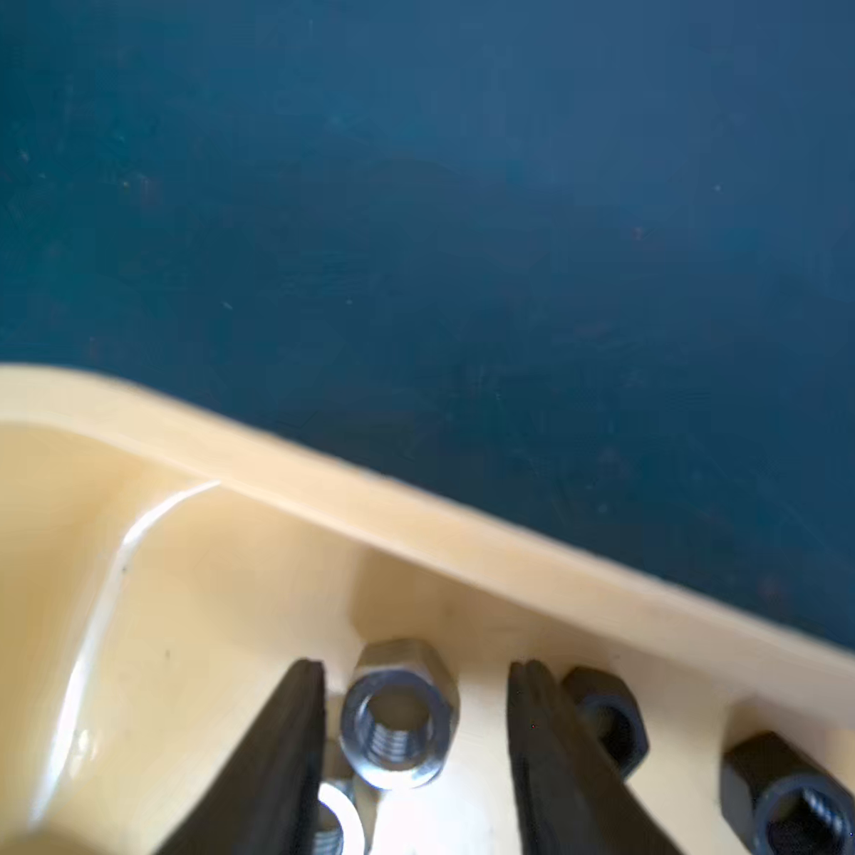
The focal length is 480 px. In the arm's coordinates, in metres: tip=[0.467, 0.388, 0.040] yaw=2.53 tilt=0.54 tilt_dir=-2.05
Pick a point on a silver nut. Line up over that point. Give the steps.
Silver nut: at (400, 714)
Where the gripper would land: (403, 685)
Error right in the picture ≈ -0.001 m
Error up in the picture ≈ -0.008 m
Picture right, in the arm's axes = (cos(yaw), sin(yaw)) = (cos(2.53), sin(2.53)) = (-0.819, 0.574)
Picture up, in the arm's axes = (-sin(yaw), cos(yaw)) = (-0.574, -0.819)
Move = error right × picture right + error up × picture up = -0.001 × (-0.819, 0.574) + (-0.008) × (-0.574, -0.819) = (0.005, 0.006) m
Goal = tip + move = (0.467, 0.388) + (0.005, 0.006) = (0.472, 0.394) m
Distance to move = √(0.005² + 0.006²) = 0.008 m
Lined up to begin with (within 0.02 m)? 0.008 < 0.02, so yes
